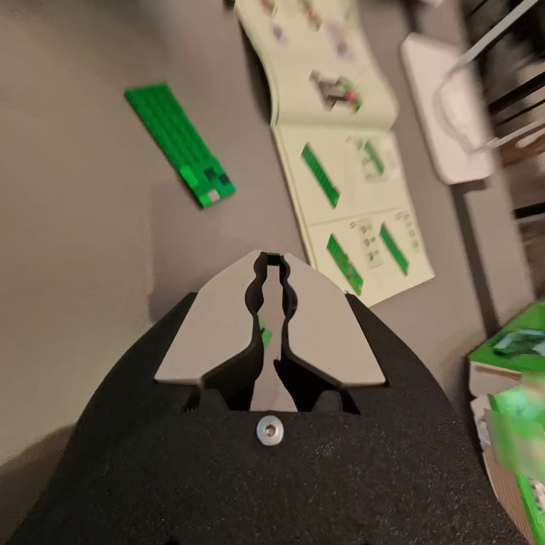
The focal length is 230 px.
Depth reading at the grey tabletop at <73, 236> (centimetres)?

14.4

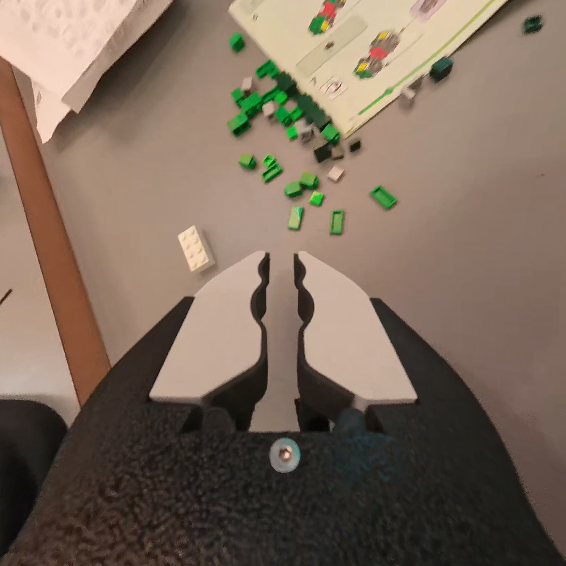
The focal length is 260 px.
Depth reading at point <366, 327> (centimetres)?

8.4

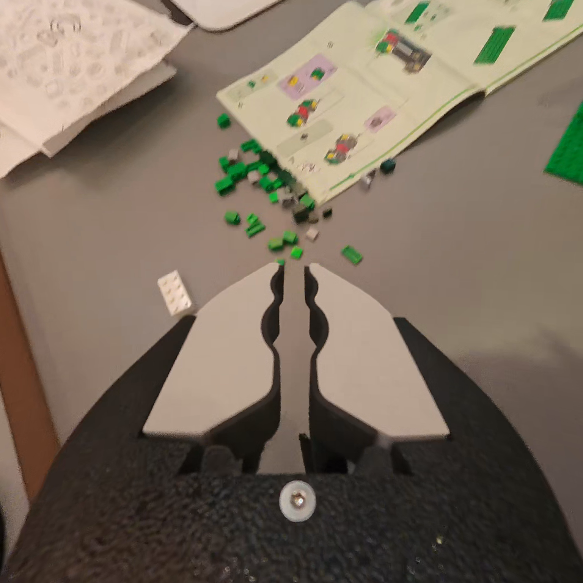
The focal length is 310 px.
Depth reading at point <481, 340> (centimetres)?

20.4

